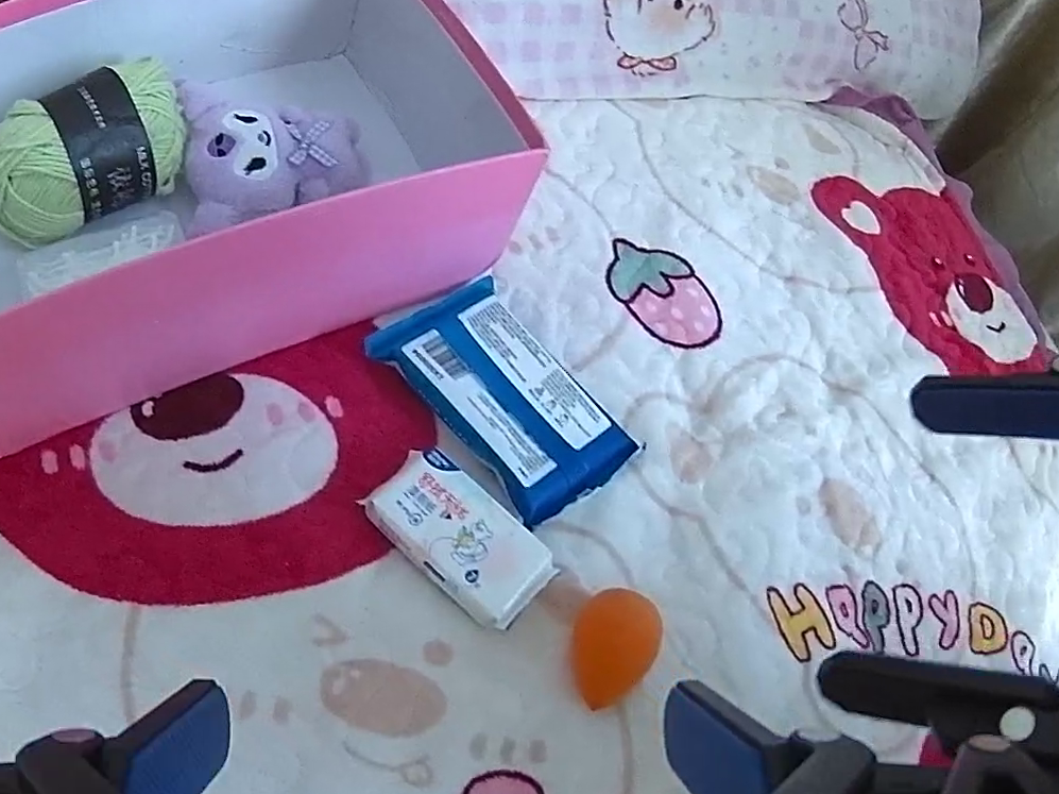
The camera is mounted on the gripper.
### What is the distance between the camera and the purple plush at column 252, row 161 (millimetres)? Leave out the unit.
374

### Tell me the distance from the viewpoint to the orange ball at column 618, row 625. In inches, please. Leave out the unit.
13.1

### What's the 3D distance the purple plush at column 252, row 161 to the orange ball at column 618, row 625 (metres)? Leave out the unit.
0.290

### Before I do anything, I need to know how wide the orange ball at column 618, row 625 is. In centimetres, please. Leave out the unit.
4.7

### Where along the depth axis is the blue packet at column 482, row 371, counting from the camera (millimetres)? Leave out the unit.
380

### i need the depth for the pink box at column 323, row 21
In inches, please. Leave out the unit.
16.6

